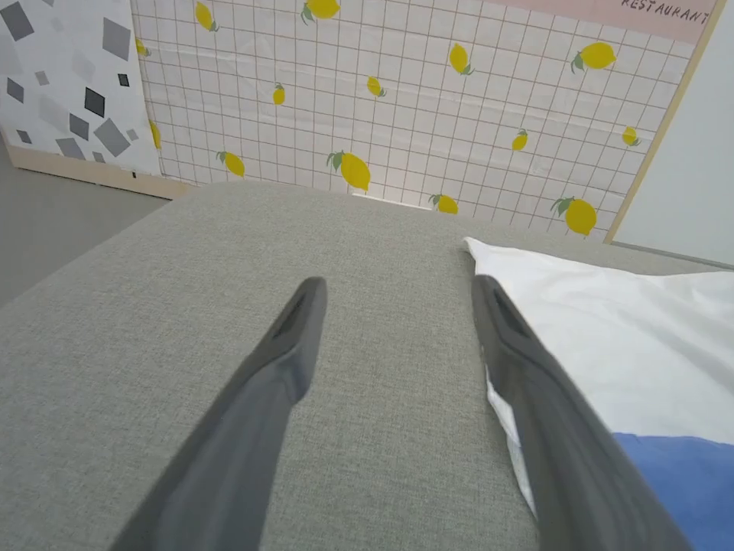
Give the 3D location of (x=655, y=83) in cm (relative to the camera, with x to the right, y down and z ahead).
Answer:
(60.2, -40.1, 72.1)

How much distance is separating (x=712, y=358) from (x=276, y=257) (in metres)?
0.37

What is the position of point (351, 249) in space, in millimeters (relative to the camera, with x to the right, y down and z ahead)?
(-15, -27, 372)

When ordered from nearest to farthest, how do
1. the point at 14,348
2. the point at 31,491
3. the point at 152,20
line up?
the point at 31,491
the point at 14,348
the point at 152,20

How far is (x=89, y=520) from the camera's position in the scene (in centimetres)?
18.5

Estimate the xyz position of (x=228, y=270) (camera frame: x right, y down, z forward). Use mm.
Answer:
(-122, -5, 341)

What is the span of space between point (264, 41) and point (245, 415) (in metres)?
0.98

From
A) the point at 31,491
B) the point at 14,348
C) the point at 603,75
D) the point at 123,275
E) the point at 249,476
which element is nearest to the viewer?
the point at 249,476

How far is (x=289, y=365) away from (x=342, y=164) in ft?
3.10

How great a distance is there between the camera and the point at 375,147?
93.0cm

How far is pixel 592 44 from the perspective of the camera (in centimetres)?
71.1

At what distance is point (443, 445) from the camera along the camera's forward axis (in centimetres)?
21.9

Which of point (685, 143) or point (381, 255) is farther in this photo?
point (685, 143)

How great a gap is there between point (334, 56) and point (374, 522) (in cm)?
89.6

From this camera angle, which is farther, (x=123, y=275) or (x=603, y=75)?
(x=603, y=75)

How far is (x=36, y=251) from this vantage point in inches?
36.38

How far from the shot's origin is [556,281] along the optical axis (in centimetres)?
34.2

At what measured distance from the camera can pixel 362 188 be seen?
989mm

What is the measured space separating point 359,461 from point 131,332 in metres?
0.19

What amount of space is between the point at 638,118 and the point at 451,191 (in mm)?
436

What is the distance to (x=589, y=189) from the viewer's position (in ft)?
2.85

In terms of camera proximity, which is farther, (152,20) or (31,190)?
(31,190)

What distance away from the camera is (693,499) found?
178 millimetres
